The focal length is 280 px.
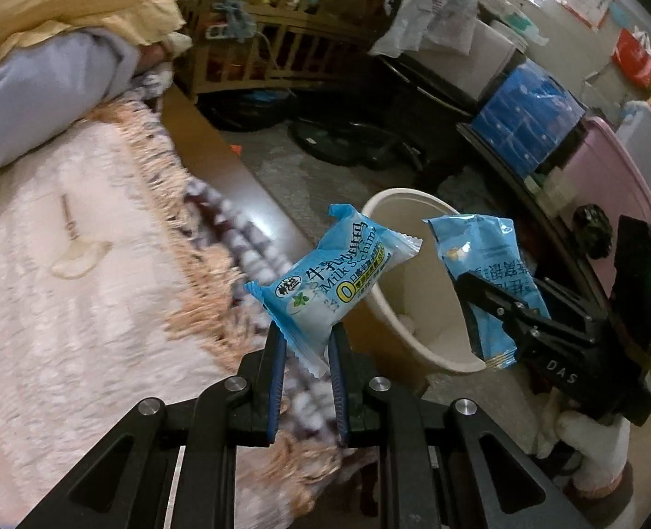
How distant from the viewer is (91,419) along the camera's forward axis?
0.401 ft

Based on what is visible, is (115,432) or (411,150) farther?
(411,150)

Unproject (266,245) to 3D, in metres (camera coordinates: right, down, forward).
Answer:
(-0.049, -0.016, 0.233)

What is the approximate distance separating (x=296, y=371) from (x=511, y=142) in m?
0.98

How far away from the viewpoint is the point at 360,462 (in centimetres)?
19.4

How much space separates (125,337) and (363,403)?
179 millimetres

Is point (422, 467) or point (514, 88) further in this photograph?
point (514, 88)

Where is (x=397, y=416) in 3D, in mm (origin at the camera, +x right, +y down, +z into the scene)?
(19, 39, 65)

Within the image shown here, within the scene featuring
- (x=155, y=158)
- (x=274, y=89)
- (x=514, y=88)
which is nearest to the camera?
(x=155, y=158)

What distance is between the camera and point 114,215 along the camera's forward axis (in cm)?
20.5

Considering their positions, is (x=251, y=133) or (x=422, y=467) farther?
(x=251, y=133)

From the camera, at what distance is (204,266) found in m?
0.21

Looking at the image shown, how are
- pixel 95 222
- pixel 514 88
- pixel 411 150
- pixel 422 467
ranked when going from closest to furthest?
pixel 422 467 → pixel 95 222 → pixel 514 88 → pixel 411 150

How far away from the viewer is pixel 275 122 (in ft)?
3.65

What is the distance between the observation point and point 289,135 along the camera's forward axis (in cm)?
114.4

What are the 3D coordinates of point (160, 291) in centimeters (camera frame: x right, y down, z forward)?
(-12.6, 2.1, 19.1)

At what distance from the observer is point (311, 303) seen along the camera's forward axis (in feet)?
0.35

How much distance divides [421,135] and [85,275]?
1.42m

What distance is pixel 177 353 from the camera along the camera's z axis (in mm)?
172

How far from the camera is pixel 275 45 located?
79.4cm

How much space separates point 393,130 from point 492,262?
1313mm

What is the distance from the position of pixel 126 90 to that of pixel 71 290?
0.28m

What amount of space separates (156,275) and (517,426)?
4.072 feet
